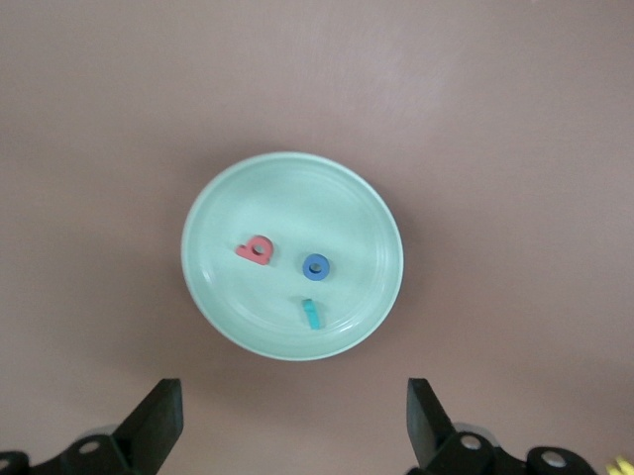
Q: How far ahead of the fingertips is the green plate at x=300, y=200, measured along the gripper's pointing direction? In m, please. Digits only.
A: 0.191
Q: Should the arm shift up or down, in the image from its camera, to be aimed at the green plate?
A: up
